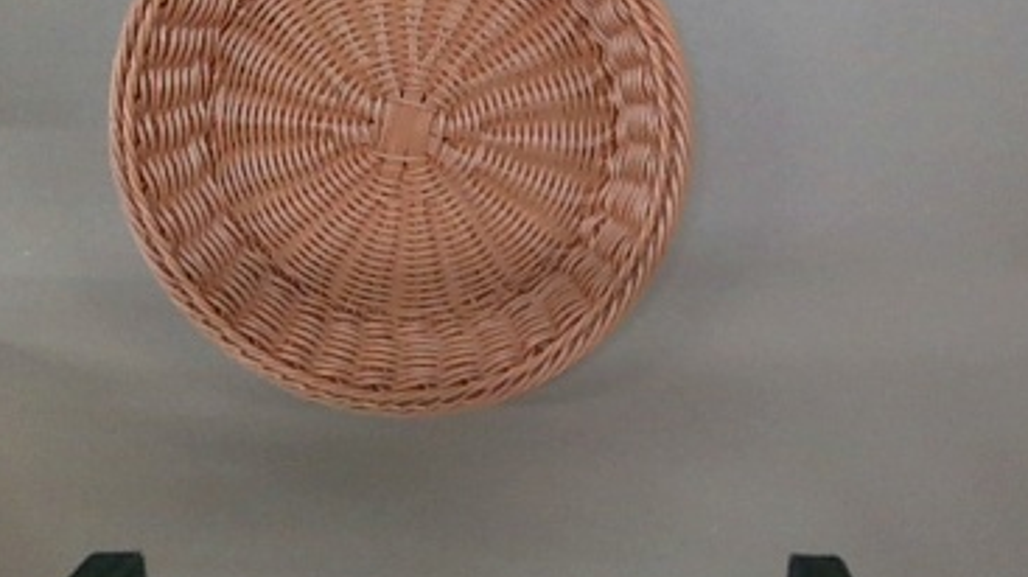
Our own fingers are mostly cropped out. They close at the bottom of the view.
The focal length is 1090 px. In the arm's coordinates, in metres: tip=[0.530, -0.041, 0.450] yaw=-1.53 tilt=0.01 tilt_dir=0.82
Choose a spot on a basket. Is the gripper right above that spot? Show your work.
Basket: pixel (401, 119)
Spot straight below the gripper: (533, 191)
Offset right in the image ≈ -0.070 m
Offset up in the image ≈ 0.041 m
Image right, in the arm's axes = (cos(yaw), sin(yaw)) = (cos(-1.53), sin(-1.53)) = (0.041, -0.999)
Image up, in the arm's axes = (-sin(yaw), cos(yaw)) = (0.999, 0.041)
Move = offset right × image right + offset up × image up = -0.070 × (0.041, -0.999) + 0.041 × (0.999, 0.041) = (0.038, 0.072) m
Target = tip + move = (0.530, -0.041) + (0.038, 0.072) = (0.568, 0.031) m
Length of the move = √(0.038² + 0.072²) = 0.081 m
Lined up (within 0.02 m)? 0.081 ≥ 0.02, so no
